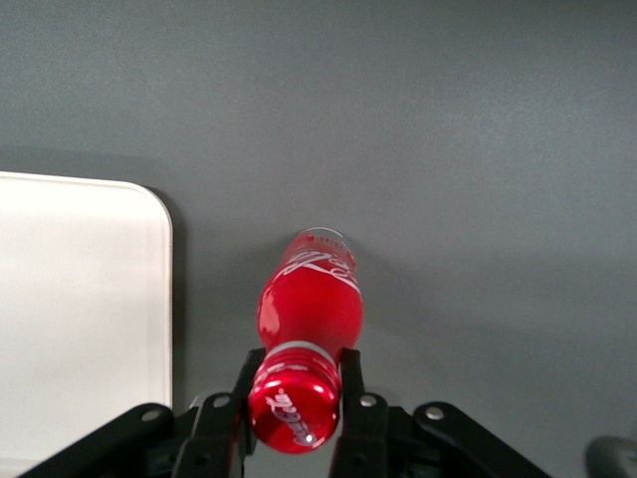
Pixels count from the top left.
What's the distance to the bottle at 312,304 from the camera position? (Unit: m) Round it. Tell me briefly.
In this image, the depth of the bottle at 312,304 is roughly 0.17 m.
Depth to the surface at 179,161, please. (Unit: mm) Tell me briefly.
From the viewpoint of this photo, the surface at 179,161 is 275 mm away.
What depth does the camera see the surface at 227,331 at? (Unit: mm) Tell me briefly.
The camera sees the surface at 227,331 at a depth of 298 mm.
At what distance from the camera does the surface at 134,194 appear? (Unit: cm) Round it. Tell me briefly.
The depth of the surface at 134,194 is 28 cm.
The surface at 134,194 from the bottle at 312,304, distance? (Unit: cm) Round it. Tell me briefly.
The Euclidean distance from the surface at 134,194 to the bottle at 312,304 measures 18 cm.
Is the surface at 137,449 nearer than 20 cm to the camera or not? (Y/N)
Y
